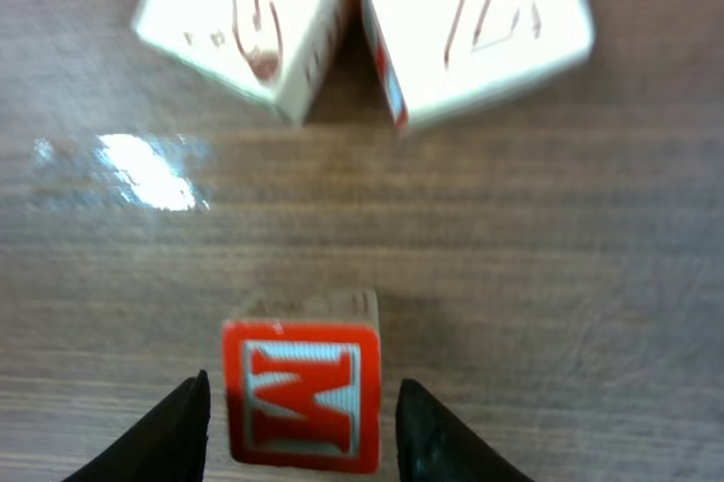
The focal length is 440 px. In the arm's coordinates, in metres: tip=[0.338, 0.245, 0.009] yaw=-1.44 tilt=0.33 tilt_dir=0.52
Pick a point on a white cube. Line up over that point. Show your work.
White cube: at (465, 52)
Where the gripper would land: (302, 399)
Offset right in the image ≈ 0.028 m
Offset up in the image ≈ 0.068 m
Image right, in the arm's axes = (cos(yaw), sin(yaw)) = (cos(-1.44), sin(-1.44)) = (0.130, -0.991)
Image up, in the arm's axes = (-sin(yaw), cos(yaw)) = (0.991, 0.130)
Move = offset right · image right + offset up · image up = 0.028 · (0.130, -0.991) + 0.068 · (0.991, 0.130) = (0.071, -0.019) m
Goal = tip + move = (0.338, 0.245) + (0.071, -0.019) = (0.409, 0.226) m
Distance to move = √(0.071² + (-0.019)²) = 0.073 m
Lined up before the move (within 0.02 m)? 0.073 ≥ 0.02, so no
